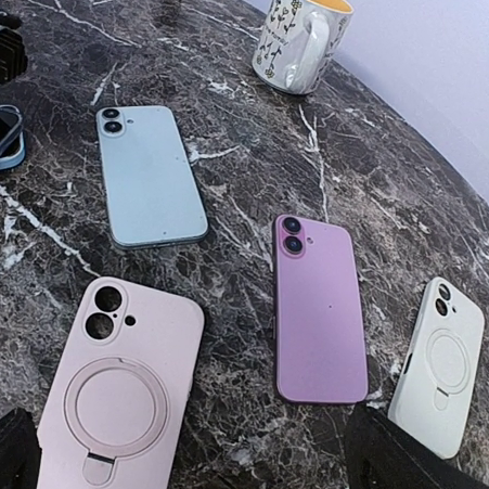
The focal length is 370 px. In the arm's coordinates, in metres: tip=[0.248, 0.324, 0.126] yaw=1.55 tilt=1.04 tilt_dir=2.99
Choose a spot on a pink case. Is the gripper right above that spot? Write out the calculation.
Pink case: at (111, 423)
Where the gripper would land: (151, 447)
Error right in the picture ≈ -0.022 m
Error up in the picture ≈ 0.013 m
Picture right, in the arm's axes = (cos(yaw), sin(yaw)) = (cos(1.55), sin(1.55)) = (0.021, 1.000)
Picture up, in the arm's axes = (-sin(yaw), cos(yaw)) = (-1.000, 0.021)
Move = error right × picture right + error up × picture up = -0.022 × (0.021, 1.000) + 0.013 × (-1.000, 0.021) = (-0.013, -0.022) m
Target = tip + move = (0.248, 0.324) + (-0.013, -0.022) = (0.235, 0.302) m
Length of the move = √((-0.013)² + (-0.022)²) = 0.026 m
Lined up (within 0.02 m)? 0.026 ≥ 0.02, so no
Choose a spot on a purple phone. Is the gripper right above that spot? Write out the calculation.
Purple phone: at (318, 325)
Where the gripper would land: (151, 447)
Error right in the picture ≈ 0.111 m
Error up in the picture ≈ 0.079 m
Picture right, in the arm's axes = (cos(yaw), sin(yaw)) = (cos(1.55), sin(1.55)) = (0.021, 1.000)
Picture up, in the arm's axes = (-sin(yaw), cos(yaw)) = (-1.000, 0.021)
Move = error right × picture right + error up × picture up = 0.111 × (0.021, 1.000) + 0.079 × (-1.000, 0.021) = (-0.077, 0.113) m
Target = tip + move = (0.248, 0.324) + (-0.077, 0.113) = (0.171, 0.437) m
Length of the move = √((-0.077)² + 0.113²) = 0.137 m
Lined up (within 0.02 m)? 0.137 ≥ 0.02, so no
